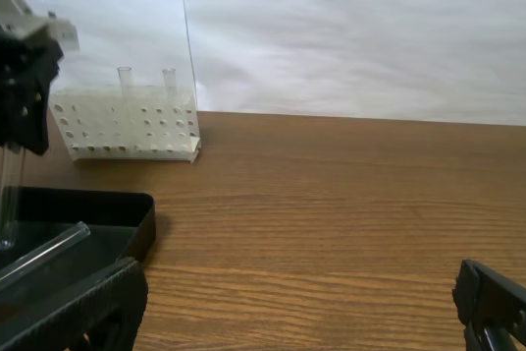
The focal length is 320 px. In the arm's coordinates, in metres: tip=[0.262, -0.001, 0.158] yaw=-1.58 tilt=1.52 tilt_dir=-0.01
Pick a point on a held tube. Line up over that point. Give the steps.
Held tube: at (7, 197)
Spot straight below the gripper: below the image
Offset right in the image ≈ -0.277 m
Offset up in the image ≈ 0.176 m
Image right, in the arm's axes = (cos(yaw), sin(yaw)) = (cos(-1.58), sin(-1.58)) = (-0.009, -1.000)
Image up, in the arm's axes = (-sin(yaw), cos(yaw)) = (1.000, -0.009)
Move = offset right * image right + offset up * image up = -0.277 * (-0.009, -1.000) + 0.176 * (1.000, -0.009) = (0.178, 0.275) m
Goal = tip + move = (0.262, -0.001) + (0.178, 0.275) = (0.440, 0.274) m
Length of the move = sqrt(0.178^2 + 0.275^2) = 0.328 m
Lined up before the move (within 0.02 m)? 0.328 >= 0.02, so no
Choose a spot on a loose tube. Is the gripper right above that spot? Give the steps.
Loose tube: at (41, 253)
Spot straight below the gripper: below the image
Offset right in the image ≈ -0.247 m
Offset up in the image ≈ 0.154 m
Image right, in the arm's axes = (cos(yaw), sin(yaw)) = (cos(-1.58), sin(-1.58)) = (-0.009, -1.000)
Image up, in the arm's axes = (-sin(yaw), cos(yaw)) = (1.000, -0.009)
Move = offset right * image right + offset up * image up = -0.247 * (-0.009, -1.000) + 0.154 * (1.000, -0.009) = (0.156, 0.246) m
Goal = tip + move = (0.262, -0.001) + (0.156, 0.246) = (0.418, 0.245) m
Length of the move = sqrt(0.156^2 + 0.246^2) = 0.291 m
Lined up (within 0.02 m)? 0.291 >= 0.02, so no
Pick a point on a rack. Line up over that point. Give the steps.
Rack: at (134, 128)
Spot straight below the gripper: below the image
Offset right in the image ≈ -0.227 m
Offset up in the image ≈ 0.338 m
Image right, in the arm's axes = (cos(yaw), sin(yaw)) = (cos(-1.58), sin(-1.58)) = (-0.009, -1.000)
Image up, in the arm's axes = (-sin(yaw), cos(yaw)) = (1.000, -0.009)
Move = offset right * image right + offset up * image up = -0.227 * (-0.009, -1.000) + 0.338 * (1.000, -0.009) = (0.340, 0.224) m
Goal = tip + move = (0.262, -0.001) + (0.340, 0.224) = (0.602, 0.223) m
Length of the move = sqrt(0.340^2 + 0.224^2) = 0.407 m
Lined up before the move (within 0.02 m)? 0.407 >= 0.02, so no
